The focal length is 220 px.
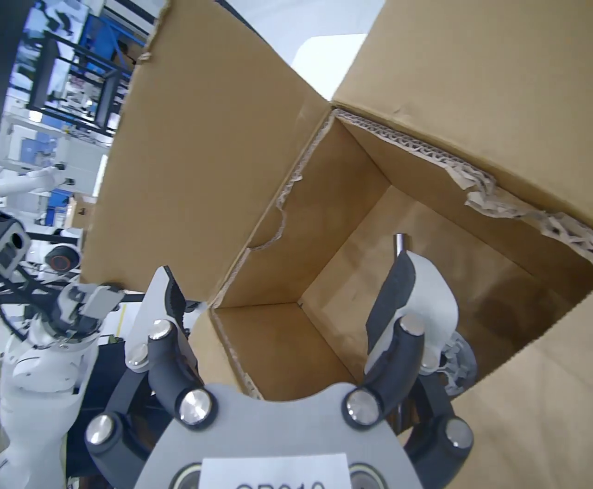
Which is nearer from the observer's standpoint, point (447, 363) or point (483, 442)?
point (483, 442)

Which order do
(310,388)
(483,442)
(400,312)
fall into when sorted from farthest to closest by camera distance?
(310,388) > (483,442) > (400,312)

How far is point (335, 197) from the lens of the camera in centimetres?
24.6

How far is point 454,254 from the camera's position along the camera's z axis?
0.760 ft

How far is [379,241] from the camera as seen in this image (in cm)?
28.6

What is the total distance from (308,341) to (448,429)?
242 mm

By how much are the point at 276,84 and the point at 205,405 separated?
0.621ft

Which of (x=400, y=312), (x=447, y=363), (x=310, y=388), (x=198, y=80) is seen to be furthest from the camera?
(x=310, y=388)

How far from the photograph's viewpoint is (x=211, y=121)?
15.9 centimetres

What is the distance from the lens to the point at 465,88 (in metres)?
0.11

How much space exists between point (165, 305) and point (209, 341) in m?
0.17

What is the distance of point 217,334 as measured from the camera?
0.755 ft

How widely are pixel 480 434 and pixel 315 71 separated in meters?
0.52

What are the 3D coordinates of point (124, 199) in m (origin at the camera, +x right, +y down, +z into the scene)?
(-0.121, -0.031, 0.162)

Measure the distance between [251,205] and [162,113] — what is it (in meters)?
0.09

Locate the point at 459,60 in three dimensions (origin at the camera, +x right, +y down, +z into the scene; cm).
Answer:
(9.4, -10.0, 11.1)

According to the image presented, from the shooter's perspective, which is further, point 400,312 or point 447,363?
point 447,363

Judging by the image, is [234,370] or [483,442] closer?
[483,442]

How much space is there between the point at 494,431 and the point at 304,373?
0.17 metres

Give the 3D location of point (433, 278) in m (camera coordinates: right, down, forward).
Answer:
(0.054, 0.014, 0.082)

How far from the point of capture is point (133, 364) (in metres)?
0.07

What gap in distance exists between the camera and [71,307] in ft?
0.75

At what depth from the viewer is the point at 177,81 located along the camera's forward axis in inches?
5.50
